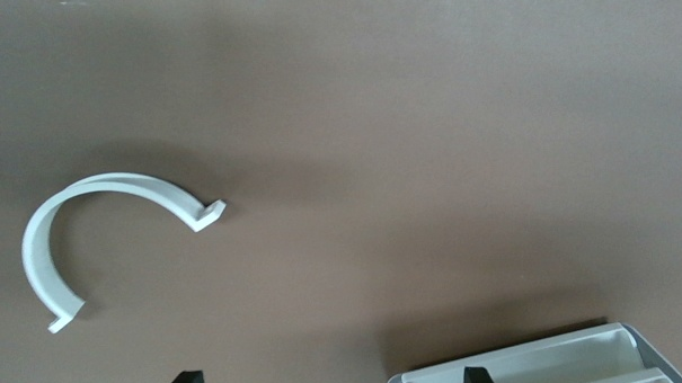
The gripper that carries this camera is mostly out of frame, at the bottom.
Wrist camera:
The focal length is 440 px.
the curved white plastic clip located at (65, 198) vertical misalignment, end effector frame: up by 5.6 centimetres
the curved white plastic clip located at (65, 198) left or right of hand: left
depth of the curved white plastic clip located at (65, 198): 35.2 centimetres
